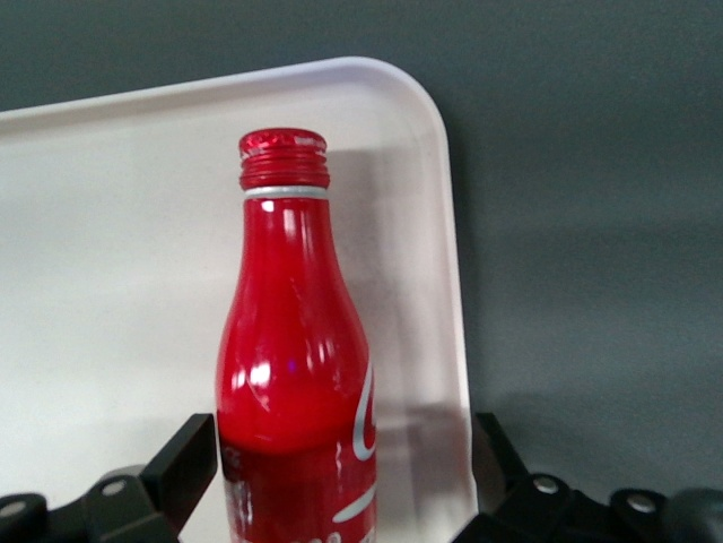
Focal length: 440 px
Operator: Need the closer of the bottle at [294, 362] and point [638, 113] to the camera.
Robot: The bottle at [294, 362].
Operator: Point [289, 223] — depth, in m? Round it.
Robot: 0.13 m.
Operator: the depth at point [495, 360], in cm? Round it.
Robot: 17 cm.
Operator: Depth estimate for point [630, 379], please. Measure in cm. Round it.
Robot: 16 cm.
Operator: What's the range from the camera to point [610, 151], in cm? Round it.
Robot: 16 cm.
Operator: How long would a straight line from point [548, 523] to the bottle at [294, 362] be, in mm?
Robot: 75 mm.
